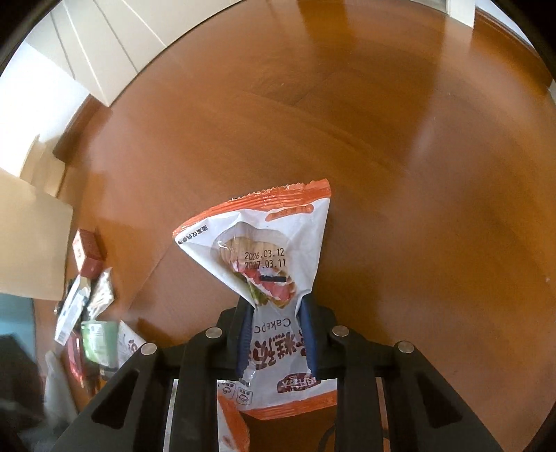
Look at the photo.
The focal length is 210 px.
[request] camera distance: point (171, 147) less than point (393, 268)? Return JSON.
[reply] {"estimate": false}
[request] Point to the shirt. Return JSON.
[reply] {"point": null}
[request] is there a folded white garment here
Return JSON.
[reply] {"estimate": false}
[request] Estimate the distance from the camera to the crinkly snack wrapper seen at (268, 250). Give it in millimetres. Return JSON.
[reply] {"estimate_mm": 103}
